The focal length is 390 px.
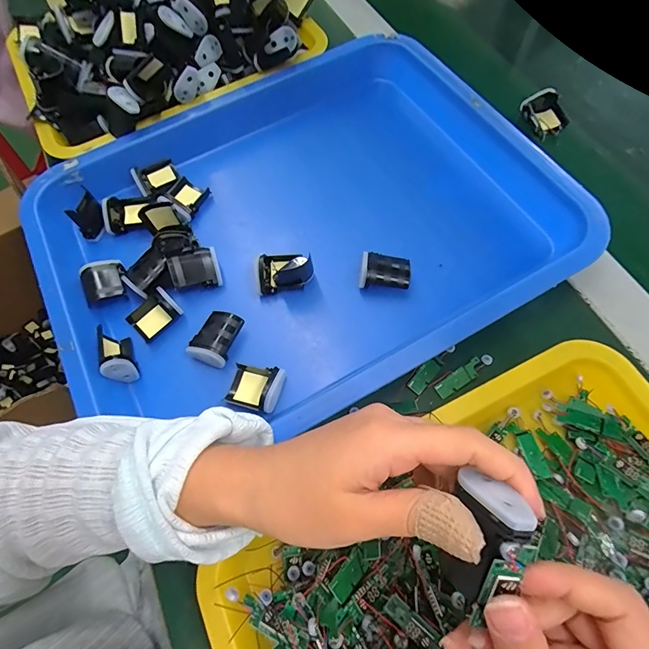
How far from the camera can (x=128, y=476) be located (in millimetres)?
186

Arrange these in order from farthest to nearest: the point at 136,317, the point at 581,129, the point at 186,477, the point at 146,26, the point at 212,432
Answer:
the point at 581,129
the point at 146,26
the point at 136,317
the point at 212,432
the point at 186,477

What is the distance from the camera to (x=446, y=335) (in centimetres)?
28.4

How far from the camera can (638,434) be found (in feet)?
0.886

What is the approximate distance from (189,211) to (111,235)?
3.30 inches

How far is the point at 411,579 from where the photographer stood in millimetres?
243

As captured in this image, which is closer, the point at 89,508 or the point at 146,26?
the point at 89,508

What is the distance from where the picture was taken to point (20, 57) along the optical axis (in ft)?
1.479

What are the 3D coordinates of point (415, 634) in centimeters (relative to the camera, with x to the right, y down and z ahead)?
(5.1, 17.4, 21.8)

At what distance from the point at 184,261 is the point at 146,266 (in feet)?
0.114

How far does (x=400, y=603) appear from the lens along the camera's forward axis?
225 mm

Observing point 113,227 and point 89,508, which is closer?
point 89,508

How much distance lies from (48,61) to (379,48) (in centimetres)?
35.6

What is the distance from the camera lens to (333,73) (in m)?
0.418

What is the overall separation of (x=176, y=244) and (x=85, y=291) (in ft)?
0.290

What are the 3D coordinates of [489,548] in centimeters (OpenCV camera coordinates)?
(6.1, 8.3, 14.3)

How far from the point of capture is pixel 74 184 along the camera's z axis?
37.8 cm

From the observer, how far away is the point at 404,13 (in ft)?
4.617

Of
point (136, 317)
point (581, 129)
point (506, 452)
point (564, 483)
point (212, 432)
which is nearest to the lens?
point (506, 452)

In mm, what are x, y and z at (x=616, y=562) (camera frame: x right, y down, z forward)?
(182, 149, 242)

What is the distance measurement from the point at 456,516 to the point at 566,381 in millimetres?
208

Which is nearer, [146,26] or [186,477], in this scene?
[186,477]

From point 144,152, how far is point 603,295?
1.459 ft
